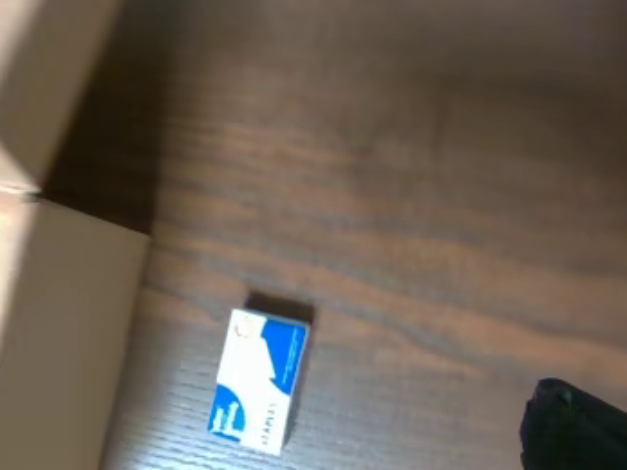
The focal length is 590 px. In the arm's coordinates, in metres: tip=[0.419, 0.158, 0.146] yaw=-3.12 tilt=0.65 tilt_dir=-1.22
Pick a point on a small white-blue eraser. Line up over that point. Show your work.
Small white-blue eraser: pixel (261, 364)
Spot straight below the gripper: (323, 363)
Offset right in the image ≈ -0.023 m
Offset up in the image ≈ 0.000 m
Image right, in the arm's axes = (cos(yaw), sin(yaw)) = (cos(-3.12), sin(-3.12)) = (-1.000, -0.022)
Image up, in the arm's axes = (-sin(yaw), cos(yaw)) = (0.022, -1.000)
Move = offset right × image right + offset up × image up = -0.023 × (-1.000, -0.022) + 0.000 × (0.022, -1.000) = (0.023, 0.001) m
New position = tip + move = (0.419, 0.158) + (0.023, 0.001) = (0.442, 0.159) m
Distance to move = √(0.023² + 0.001²) = 0.023 m
Lined up before moving (within 0.02 m)? 0.023 ≥ 0.02, so no
